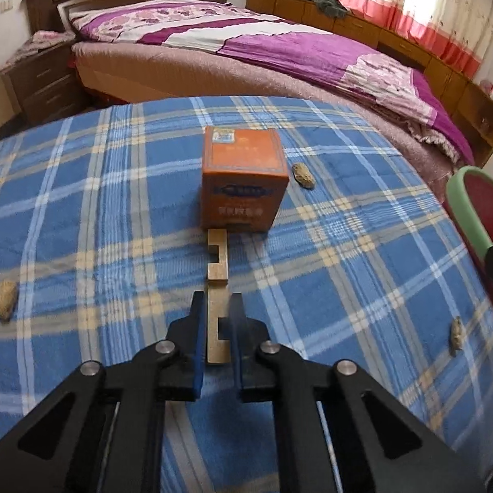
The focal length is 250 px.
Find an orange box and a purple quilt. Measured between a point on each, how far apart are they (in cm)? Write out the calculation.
Orange box: at (244, 183), depth ≈ 12.1 cm
Purple quilt: at (311, 54), depth ≈ 57.8 cm
Difference across the image ≈ 60.4 cm
Depth difference = 57.8 - 12.1 = 45.7 cm
Straight-line distance = sqrt(difference across the image^2 + depth difference^2) = sqrt(60.4^2 + 45.7^2) = 75.7 cm
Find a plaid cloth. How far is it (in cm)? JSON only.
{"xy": [81, 208], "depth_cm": 15.7}
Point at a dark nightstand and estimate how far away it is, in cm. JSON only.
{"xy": [43, 89], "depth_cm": 94.1}
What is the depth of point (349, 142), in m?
0.237
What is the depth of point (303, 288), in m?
0.137
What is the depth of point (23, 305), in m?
0.113
